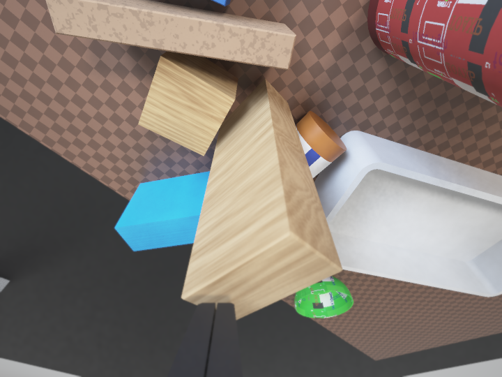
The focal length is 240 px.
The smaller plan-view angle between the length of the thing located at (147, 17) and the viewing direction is 82°.
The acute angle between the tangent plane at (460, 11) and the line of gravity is 0°.
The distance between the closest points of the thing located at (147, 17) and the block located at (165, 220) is 5 in.
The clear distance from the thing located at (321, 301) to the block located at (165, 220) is 7 in.
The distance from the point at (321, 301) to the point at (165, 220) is 12 in.
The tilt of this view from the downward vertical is 39°.
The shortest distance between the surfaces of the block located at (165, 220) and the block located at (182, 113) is 2 in.
